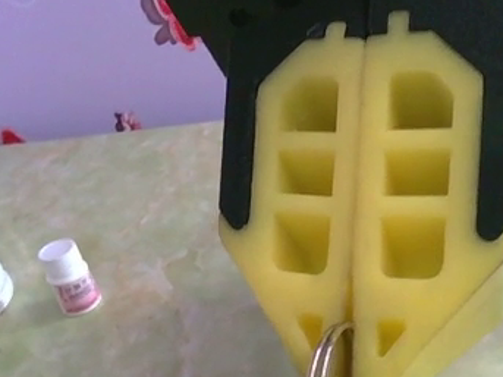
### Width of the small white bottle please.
approx. 1.0 inches

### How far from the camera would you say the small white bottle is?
approx. 16.0 inches

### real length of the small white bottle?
approx. 2.2 inches

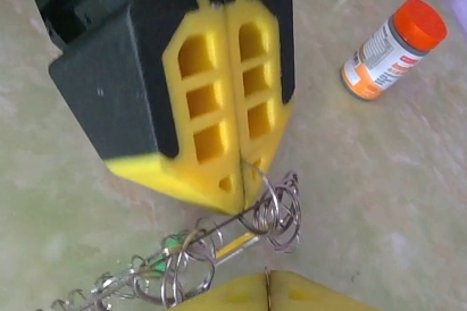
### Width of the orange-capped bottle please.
approx. 1.9 inches

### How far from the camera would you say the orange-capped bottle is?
approx. 16.1 inches

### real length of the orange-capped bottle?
approx. 4.5 inches

